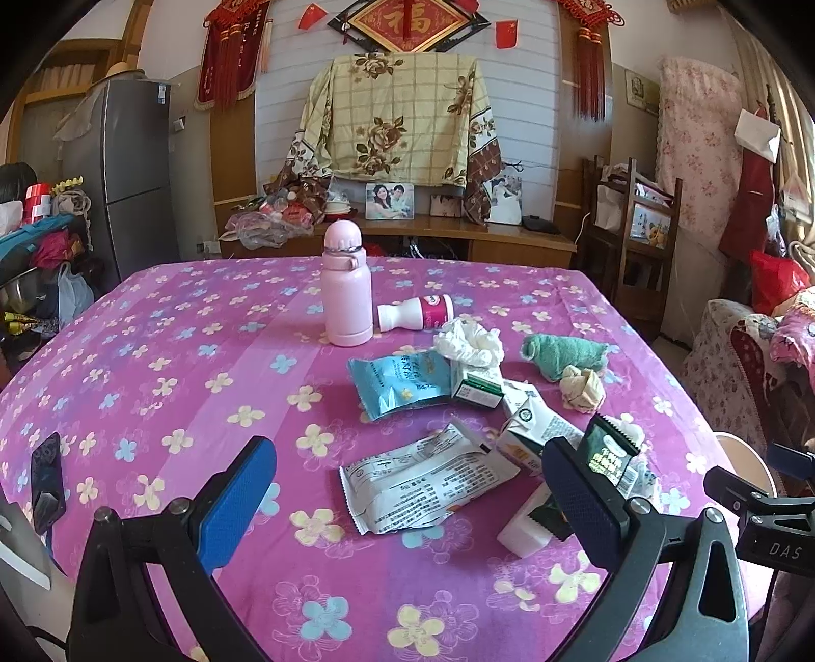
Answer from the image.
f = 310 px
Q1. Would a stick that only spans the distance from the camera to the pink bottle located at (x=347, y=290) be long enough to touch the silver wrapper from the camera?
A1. yes

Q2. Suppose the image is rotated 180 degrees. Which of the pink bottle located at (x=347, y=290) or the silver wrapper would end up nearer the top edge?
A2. the silver wrapper

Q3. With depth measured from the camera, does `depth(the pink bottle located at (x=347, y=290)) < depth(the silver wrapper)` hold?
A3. no

